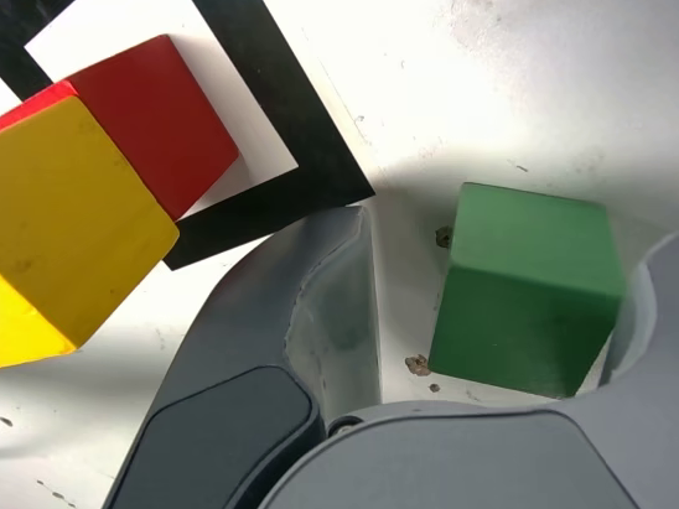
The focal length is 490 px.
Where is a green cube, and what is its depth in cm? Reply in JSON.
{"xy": [534, 282], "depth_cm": 10.9}
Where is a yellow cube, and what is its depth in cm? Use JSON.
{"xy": [68, 229], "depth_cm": 9.8}
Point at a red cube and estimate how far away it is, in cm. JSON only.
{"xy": [143, 94], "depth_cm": 12.3}
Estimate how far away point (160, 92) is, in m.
0.128
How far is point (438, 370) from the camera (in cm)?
13.3
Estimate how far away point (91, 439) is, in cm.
32.3
